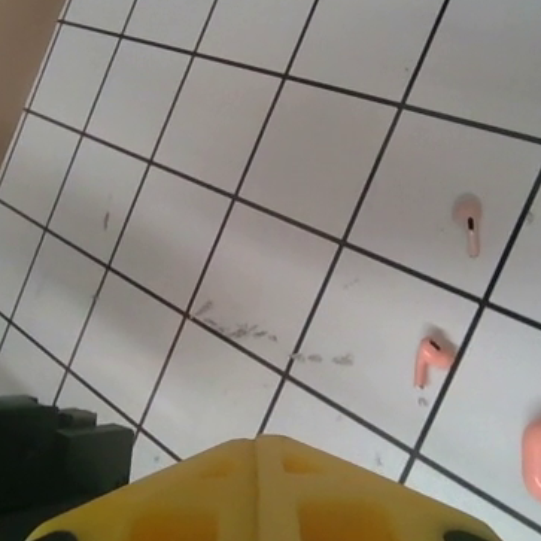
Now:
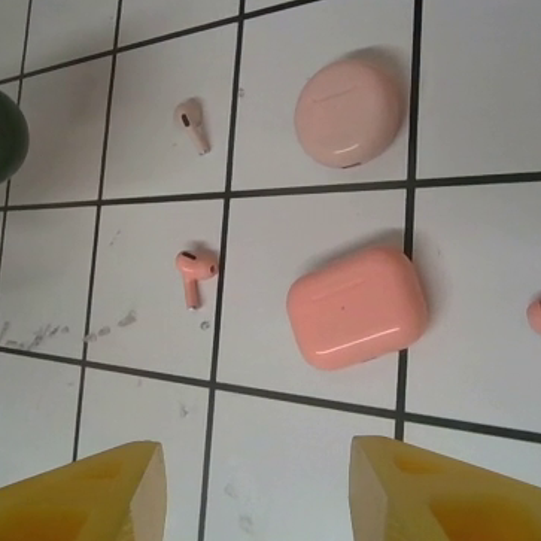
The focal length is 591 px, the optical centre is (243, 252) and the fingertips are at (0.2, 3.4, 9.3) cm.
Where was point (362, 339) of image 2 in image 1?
out of view
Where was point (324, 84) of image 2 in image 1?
out of view
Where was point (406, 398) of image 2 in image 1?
out of view
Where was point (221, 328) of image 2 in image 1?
[438, 412]
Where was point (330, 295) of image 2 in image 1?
out of view
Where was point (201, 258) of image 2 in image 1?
[445, 351]
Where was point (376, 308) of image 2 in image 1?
out of view
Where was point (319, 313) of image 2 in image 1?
out of view
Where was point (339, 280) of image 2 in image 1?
out of view
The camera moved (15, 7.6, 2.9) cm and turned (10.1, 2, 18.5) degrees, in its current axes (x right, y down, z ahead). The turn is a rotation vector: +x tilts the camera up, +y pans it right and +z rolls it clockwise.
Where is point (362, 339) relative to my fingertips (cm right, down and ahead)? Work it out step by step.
Same point in image 1: out of view, so can't triangulate
Depth by eye ≈ 24.3 cm
Right of the camera = (x − centre x) × depth ÷ focal length = (362 − 243) × 24.3 ÷ 591 = 4.9 cm
Down from the camera = (y − centre y) × depth ÷ focal length = (339 − 252) × 24.3 ÷ 591 = 3.6 cm
From the fingertips = (right, down, depth) − fingertips = (4.9, 3.6, 24.3) − (0.2, 3.4, 9.3) = (4.7, 0.2, 15.0) cm
Between the fingers? no
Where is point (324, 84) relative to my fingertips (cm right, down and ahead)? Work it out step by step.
Same point in image 1: out of view, so can't triangulate
Depth by eye ≈ 26.7 cm
Right of the camera = (x − centre x) × depth ÷ focal length = (324 − 243) × 26.7 ÷ 591 = 3.7 cm
Down from the camera = (y − centre y) × depth ÷ focal length = (84 − 252) × 26.7 ÷ 591 = -7.6 cm
From the fingertips = (right, down, depth) − fingertips = (3.7, -7.6, 26.7) − (0.2, 3.4, 9.3) = (3.5, -11.0, 17.4) cm
Between the fingers? no
